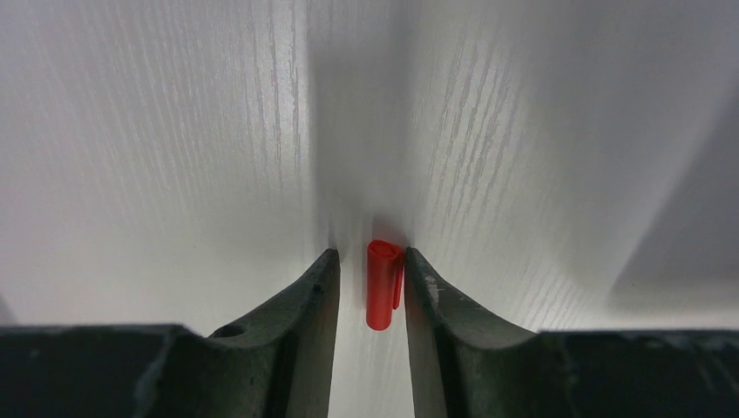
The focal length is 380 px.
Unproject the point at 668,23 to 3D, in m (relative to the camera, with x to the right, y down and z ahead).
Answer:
(0.084, -0.054, 0.107)

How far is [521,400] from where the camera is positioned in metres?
0.038

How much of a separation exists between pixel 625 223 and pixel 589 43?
0.232 ft

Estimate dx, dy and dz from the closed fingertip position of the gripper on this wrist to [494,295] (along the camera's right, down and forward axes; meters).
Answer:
(0.053, 0.018, 0.012)

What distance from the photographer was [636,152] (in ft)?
0.416

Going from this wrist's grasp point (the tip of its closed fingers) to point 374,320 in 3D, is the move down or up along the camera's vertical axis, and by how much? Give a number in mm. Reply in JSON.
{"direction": "down", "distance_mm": 28}

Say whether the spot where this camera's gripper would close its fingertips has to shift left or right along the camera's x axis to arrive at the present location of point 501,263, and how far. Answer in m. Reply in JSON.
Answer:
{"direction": "right", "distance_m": 0.053}

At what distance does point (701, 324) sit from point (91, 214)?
0.262 m

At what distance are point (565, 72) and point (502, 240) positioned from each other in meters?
0.063

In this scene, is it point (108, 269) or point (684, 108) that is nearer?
point (684, 108)

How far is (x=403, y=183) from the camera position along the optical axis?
13.2 cm

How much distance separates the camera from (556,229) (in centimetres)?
14.3

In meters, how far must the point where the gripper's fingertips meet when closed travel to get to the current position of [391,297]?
0.020

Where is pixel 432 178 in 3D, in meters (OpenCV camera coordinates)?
(0.020, -0.011, 0.131)

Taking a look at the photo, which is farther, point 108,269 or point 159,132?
point 108,269

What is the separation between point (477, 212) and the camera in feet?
0.455

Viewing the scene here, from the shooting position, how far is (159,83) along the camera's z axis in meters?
0.114

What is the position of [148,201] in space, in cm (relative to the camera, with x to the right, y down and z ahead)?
(-8.3, -0.3, 13.6)

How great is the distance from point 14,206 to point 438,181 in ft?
0.512

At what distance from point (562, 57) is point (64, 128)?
0.158 m

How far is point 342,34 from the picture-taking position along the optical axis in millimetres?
107

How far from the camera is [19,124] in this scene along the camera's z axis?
0.397ft

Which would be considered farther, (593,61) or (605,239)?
(605,239)

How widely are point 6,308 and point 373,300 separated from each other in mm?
163

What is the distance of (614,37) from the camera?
0.108m
